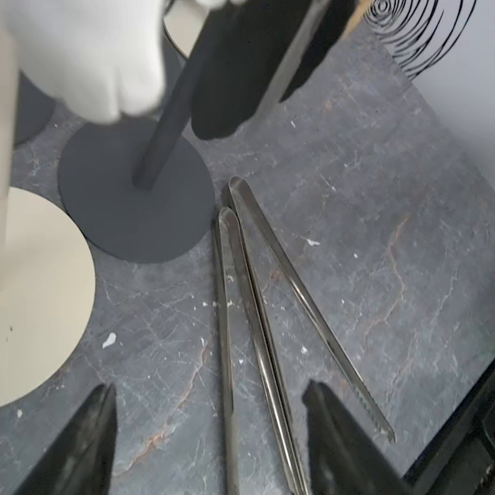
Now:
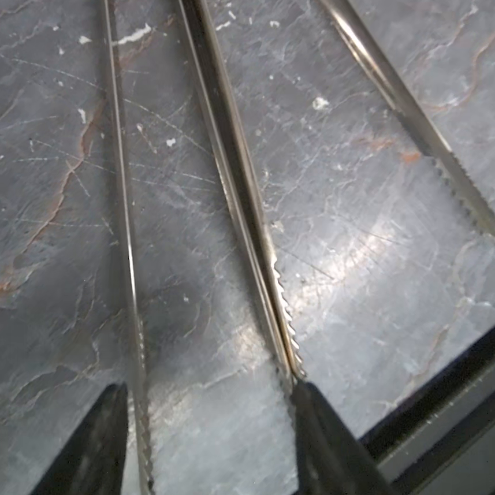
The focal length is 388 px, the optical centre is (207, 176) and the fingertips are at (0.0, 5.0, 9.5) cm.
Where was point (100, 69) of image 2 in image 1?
[211, 319]
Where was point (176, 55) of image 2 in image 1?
[242, 317]
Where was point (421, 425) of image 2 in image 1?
out of view
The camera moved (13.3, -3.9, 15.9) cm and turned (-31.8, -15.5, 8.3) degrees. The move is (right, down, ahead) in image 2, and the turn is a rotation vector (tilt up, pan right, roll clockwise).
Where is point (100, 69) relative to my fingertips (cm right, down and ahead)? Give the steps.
Match in image 1: (211, 319)
Lens distortion: small
Without the rotation = (211, 319) rotated by (31.8, 15.5, -8.3) degrees = (324, 87)
Shift in x = 324 - 100 = 224 px
Pixels from centre = 324 - 207 = 117 px
Depth = (focal length * move right - pixels from centre * move ahead) / shift = (388 * 13.3 - 117 * 15.9) / 224 = (5160.4 - 1860.3) / 224 = 3300.1 / 224 = 14.7 cm
Right of the camera: about -4.1 cm
Down from the camera: about -3.8 cm
From the fingertips = (right, down, depth) - fingertips = (-4.1, -3.8, 14.7) - (0.0, 5.0, 9.5) = (-4.1, -8.8, 5.2) cm
Would closing now pinch that exact spot? no
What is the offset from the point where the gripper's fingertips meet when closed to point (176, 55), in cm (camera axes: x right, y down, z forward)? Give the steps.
Match in image 1: (242, 317)
Lens distortion: small
Without the rotation = (242, 317) rotated by (31.8, 15.5, -8.3) degrees = (357, 81)
Shift in x = 357 - 176 = 181 px
Pixels from centre = 357 - 207 = 150 px
Depth = (focal length * move right - pixels from centre * move ahead) / shift = (388 * 13.3 - 150 * 15.9) / 181 = (5160.4 - 2385) / 181 = 2775.4 / 181 = 15.3 cm
Right of the camera: about -1.3 cm
Down from the camera: about -4.5 cm
From the fingertips = (right, down, depth) - fingertips = (-1.3, -4.5, 15.3) - (0.0, 5.0, 9.5) = (-1.3, -9.5, 5.8) cm
Would closing now pinch that exact spot? no
